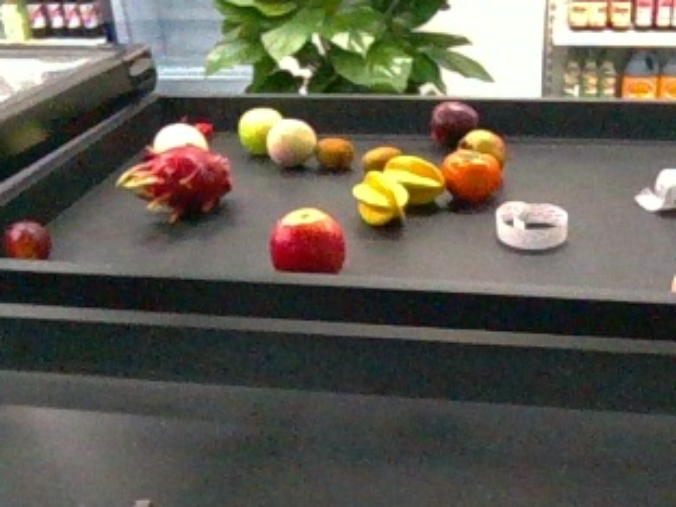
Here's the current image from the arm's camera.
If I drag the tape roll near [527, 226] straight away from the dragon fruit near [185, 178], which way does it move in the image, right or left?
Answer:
right
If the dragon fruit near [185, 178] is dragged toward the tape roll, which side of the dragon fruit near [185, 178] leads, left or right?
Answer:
right
